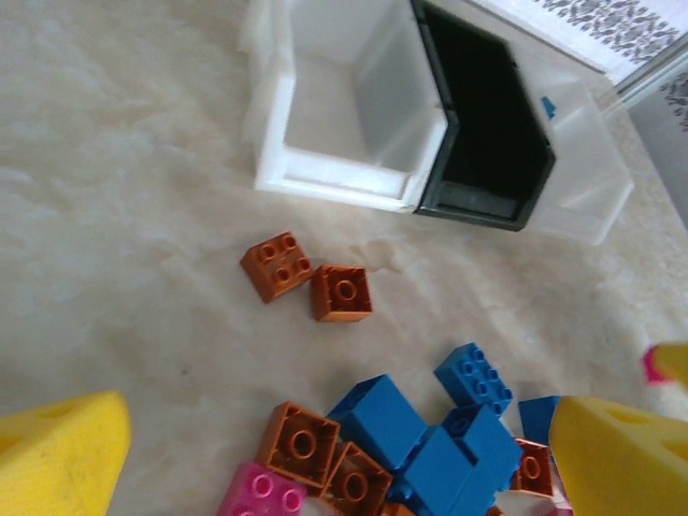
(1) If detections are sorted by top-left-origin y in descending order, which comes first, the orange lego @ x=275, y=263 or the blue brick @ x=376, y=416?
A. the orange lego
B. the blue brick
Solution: B
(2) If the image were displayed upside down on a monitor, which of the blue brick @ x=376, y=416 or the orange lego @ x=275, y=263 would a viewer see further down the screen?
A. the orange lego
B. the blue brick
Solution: A
